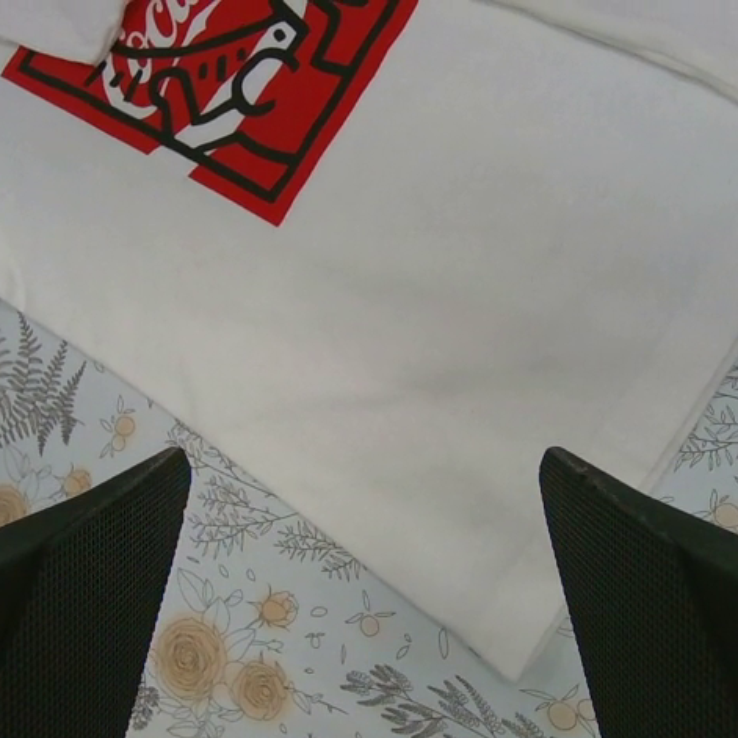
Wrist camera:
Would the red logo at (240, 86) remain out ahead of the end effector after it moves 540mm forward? No.
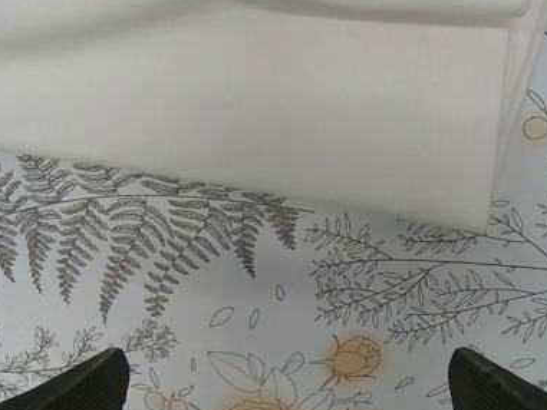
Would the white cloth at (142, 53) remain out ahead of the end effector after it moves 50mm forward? Yes.
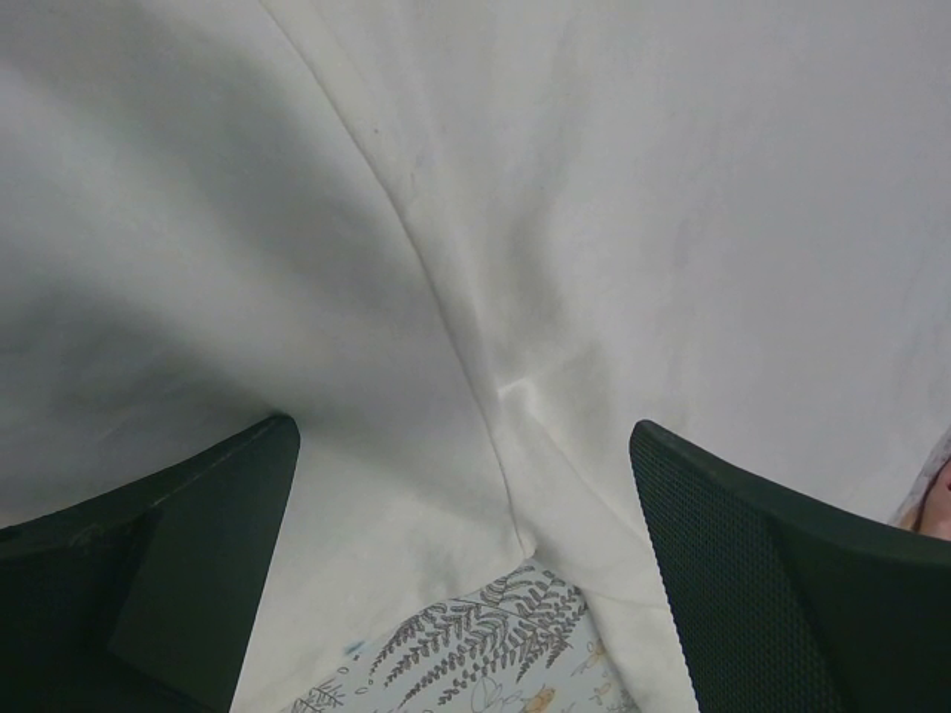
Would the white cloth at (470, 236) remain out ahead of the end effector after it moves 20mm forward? Yes.
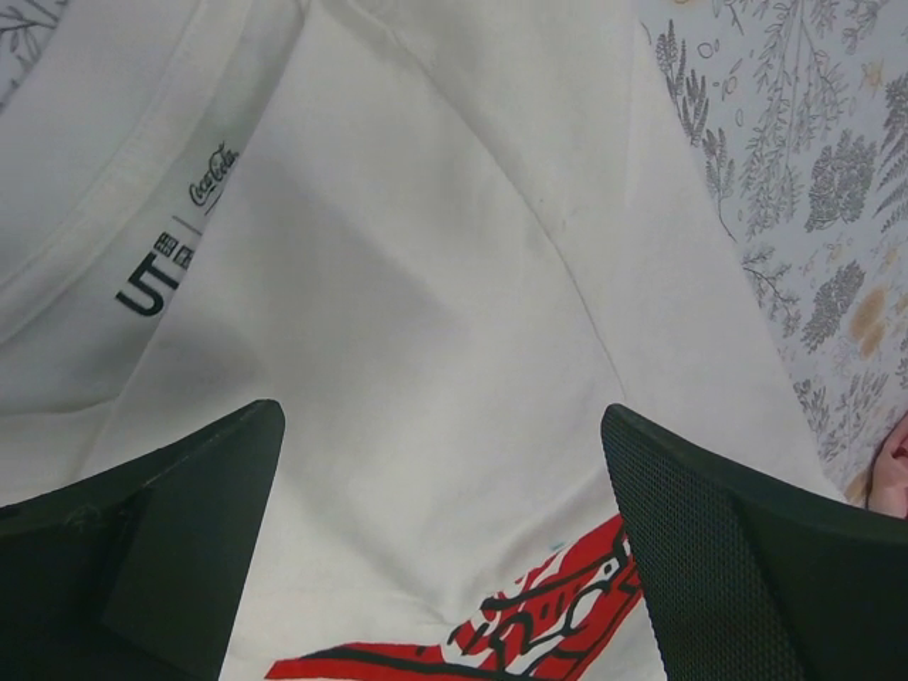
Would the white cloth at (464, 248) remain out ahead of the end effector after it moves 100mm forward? No.
